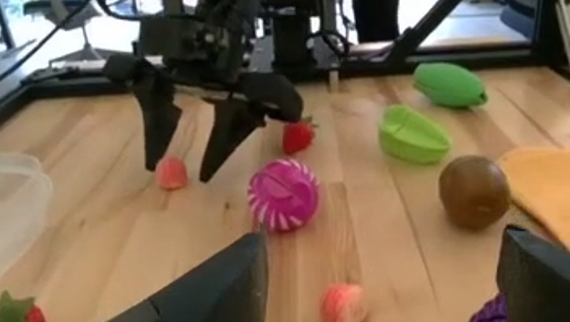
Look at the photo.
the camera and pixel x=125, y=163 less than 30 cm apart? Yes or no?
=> no
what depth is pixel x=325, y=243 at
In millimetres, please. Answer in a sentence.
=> Relative to the camera, pixel x=325, y=243 sits at a depth of 393 mm.
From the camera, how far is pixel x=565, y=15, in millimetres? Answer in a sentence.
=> Along the camera's viewing axis, pixel x=565, y=15 is 684 mm out.
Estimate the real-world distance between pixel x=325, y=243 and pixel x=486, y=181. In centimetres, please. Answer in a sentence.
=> The segment joining pixel x=325, y=243 and pixel x=486, y=181 has a length of 12.6 cm.
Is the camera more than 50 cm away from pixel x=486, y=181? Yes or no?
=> no
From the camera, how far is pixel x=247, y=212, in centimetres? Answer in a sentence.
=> From the lens, pixel x=247, y=212 is about 44.2 cm away.
